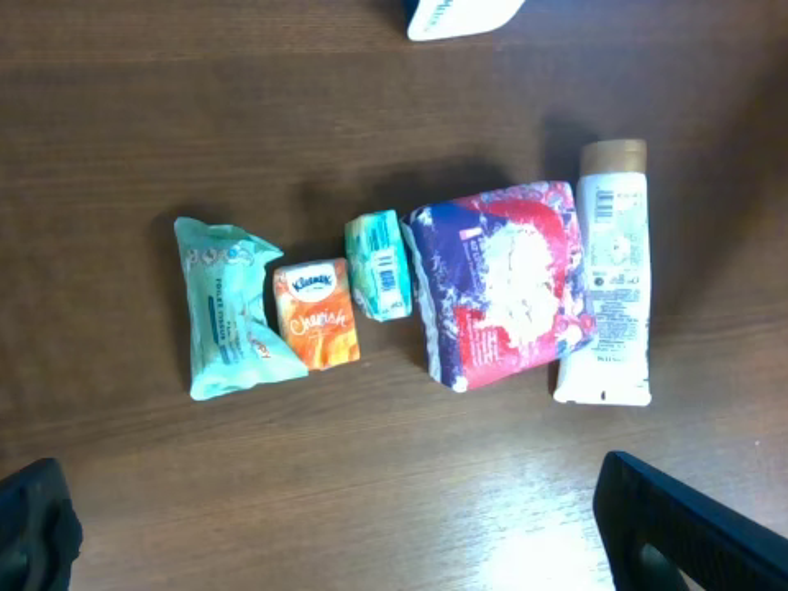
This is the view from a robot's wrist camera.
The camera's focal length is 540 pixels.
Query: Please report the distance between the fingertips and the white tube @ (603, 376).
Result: about 404 mm
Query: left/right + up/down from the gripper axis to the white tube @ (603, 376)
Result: 218 mm to the right, 177 mm down
